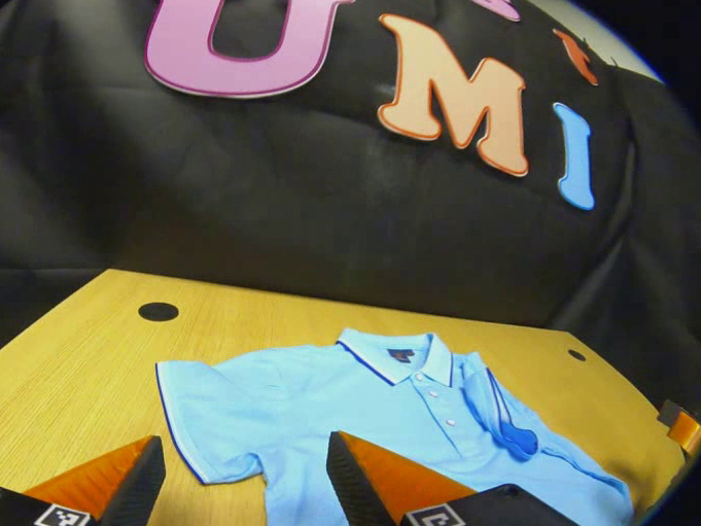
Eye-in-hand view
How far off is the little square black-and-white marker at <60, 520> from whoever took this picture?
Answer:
Estimated at 1.2 in.
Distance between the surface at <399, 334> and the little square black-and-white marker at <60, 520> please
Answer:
That's roughly 18.8 in.
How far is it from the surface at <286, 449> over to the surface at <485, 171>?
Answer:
Estimated: 22.0 in.
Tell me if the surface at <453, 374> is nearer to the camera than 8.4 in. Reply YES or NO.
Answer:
NO
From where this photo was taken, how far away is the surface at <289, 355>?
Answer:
I'd say 13.3 in.
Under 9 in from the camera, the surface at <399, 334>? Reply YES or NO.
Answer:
NO
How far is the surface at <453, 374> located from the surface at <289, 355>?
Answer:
I'd say 8.3 in.
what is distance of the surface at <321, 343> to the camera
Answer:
Close to 15.4 in.
